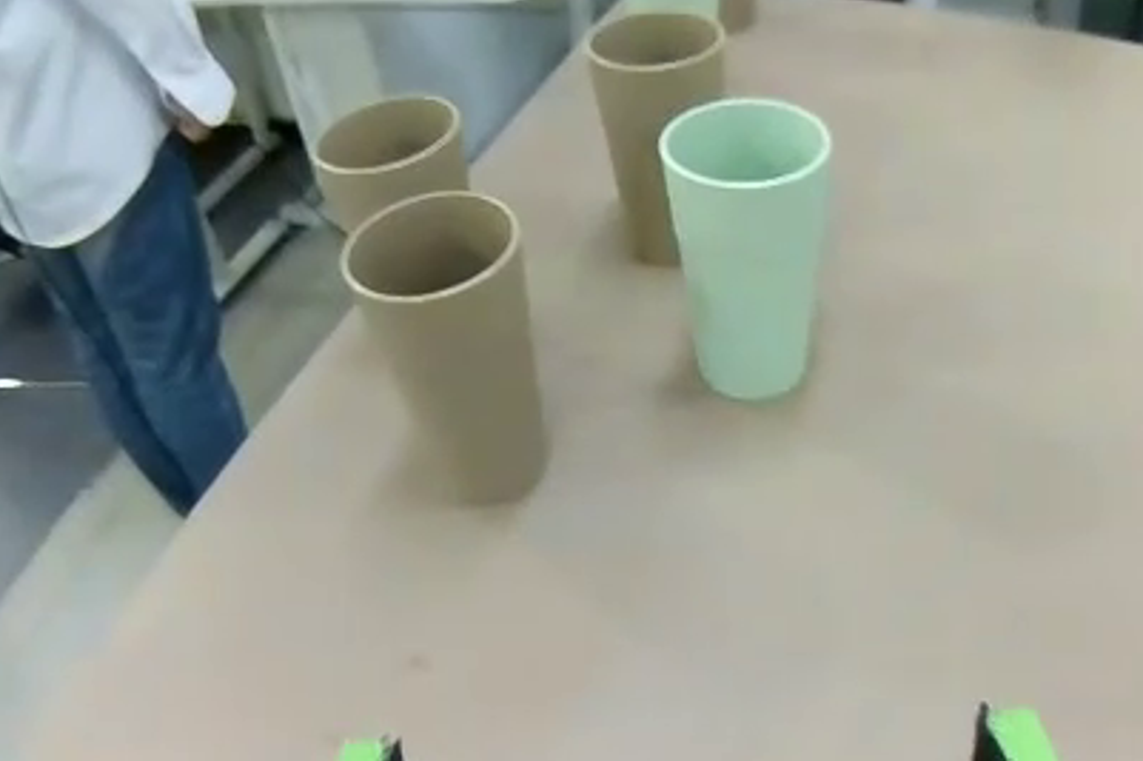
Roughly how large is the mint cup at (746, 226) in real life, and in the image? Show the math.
True size ~ 17.6 cm
Endpoints: (746, 101), (746, 400)
Apparent size = 400 - 101 = 299 px
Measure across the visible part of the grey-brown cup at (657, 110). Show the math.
True size ~ 17.2 cm
Endpoints: (657, 15), (657, 263)
Apparent size = 263 - 15 = 248 px
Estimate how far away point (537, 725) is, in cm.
48.7
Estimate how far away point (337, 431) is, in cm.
64.5
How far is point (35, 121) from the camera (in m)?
0.966
